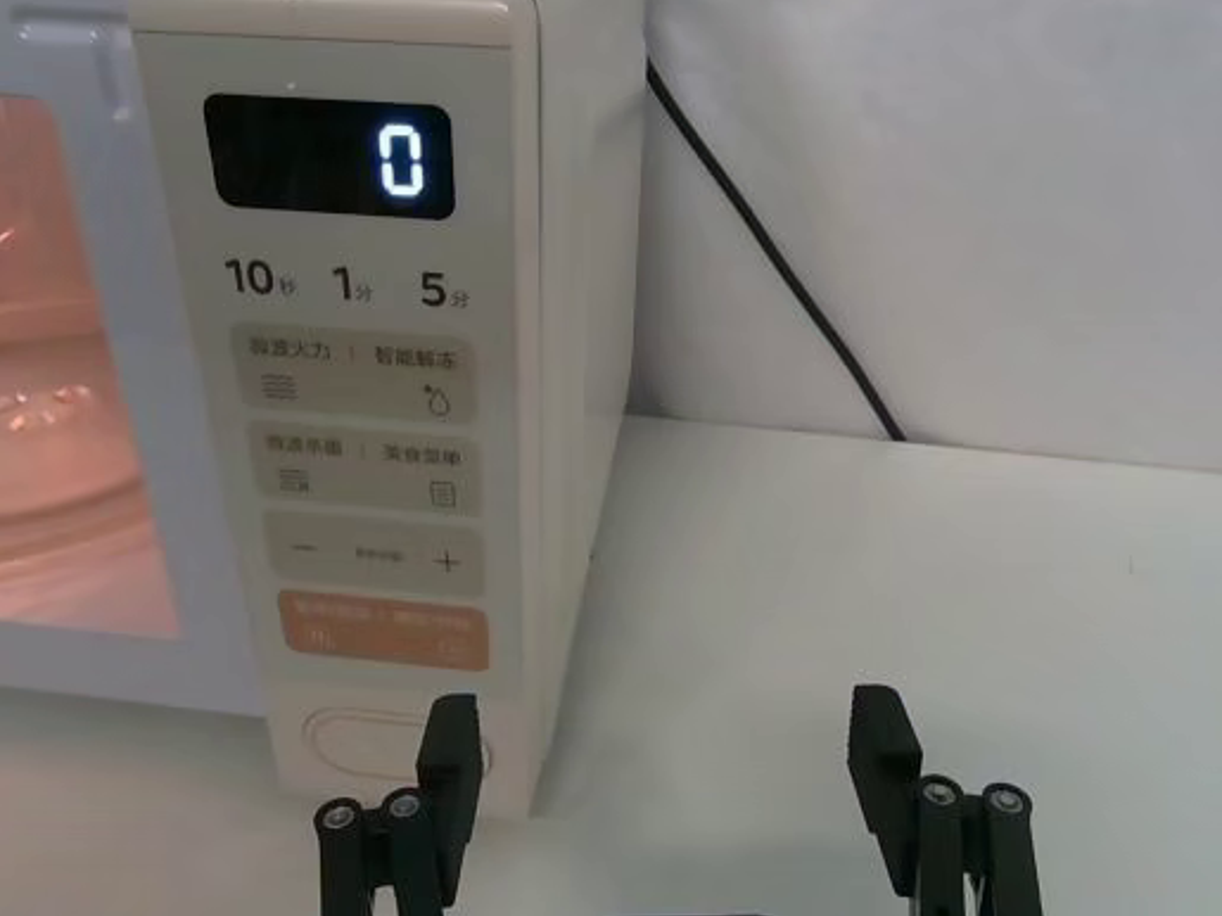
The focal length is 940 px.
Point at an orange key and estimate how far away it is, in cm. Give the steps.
Position in the image: (383, 627)
Opposite edges: (283, 619), (488, 641)
Size in pixels = sqrt((488 - 283)**2 + (641 - 619)**2) = 206 px
Real size ~ 5.8 cm
Depth = focal length * real size / size in pixels = 940 * 5.8 / 206 = 26.5 cm
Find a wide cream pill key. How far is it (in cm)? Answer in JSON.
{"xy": [373, 746], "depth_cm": 27.9}
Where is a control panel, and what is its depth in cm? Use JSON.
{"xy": [373, 335], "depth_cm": 21.3}
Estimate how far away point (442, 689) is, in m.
0.265
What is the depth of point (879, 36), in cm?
43.2
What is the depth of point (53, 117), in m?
0.196
